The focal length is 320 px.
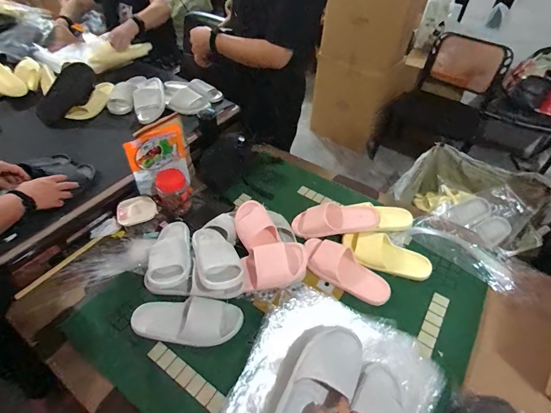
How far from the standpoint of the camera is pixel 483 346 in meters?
0.809

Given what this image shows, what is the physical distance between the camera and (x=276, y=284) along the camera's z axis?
795 millimetres

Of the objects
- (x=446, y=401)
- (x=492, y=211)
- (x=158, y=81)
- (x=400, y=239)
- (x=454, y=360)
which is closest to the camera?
(x=446, y=401)

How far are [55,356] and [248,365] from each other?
455 mm

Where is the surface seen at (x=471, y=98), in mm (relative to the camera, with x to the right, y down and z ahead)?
(1297, -712, 2104)

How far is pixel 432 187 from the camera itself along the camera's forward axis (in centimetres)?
124.3

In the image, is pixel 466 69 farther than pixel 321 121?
No

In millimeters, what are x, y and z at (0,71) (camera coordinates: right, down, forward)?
(-1007, -496, 1164)

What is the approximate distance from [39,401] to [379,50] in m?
2.244

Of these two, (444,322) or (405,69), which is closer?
(444,322)

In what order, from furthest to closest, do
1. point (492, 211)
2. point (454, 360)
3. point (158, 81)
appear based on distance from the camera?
point (158, 81) > point (492, 211) > point (454, 360)

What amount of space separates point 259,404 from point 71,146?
3.402 ft

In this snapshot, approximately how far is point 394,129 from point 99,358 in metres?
2.063

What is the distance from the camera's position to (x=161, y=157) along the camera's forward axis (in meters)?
0.979

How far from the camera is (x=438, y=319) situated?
2.554 ft

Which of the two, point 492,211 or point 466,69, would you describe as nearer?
point 492,211

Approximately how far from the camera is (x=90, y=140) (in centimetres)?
113.7

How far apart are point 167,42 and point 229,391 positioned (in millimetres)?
1477

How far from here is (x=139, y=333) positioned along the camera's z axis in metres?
0.745

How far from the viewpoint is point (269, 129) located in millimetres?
1369

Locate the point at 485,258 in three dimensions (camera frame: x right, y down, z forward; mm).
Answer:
(576, 144, 873)

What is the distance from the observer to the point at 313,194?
1.060 meters

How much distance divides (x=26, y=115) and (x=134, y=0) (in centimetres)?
87.9
